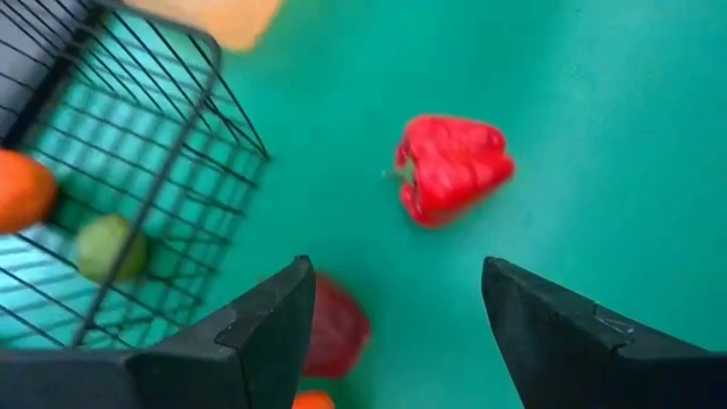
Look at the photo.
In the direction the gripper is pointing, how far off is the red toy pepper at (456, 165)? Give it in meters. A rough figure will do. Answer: ~0.12 m
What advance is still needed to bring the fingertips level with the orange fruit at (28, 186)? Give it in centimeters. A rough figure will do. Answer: ~18 cm
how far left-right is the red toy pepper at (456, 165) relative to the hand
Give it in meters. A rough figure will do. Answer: 0.04 m right
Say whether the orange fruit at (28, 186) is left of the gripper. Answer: yes
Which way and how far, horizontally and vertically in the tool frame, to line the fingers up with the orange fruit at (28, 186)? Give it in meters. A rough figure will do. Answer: 0.28 m left, then 0.03 m down
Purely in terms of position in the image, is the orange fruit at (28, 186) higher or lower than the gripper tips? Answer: higher
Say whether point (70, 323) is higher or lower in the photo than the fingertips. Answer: lower
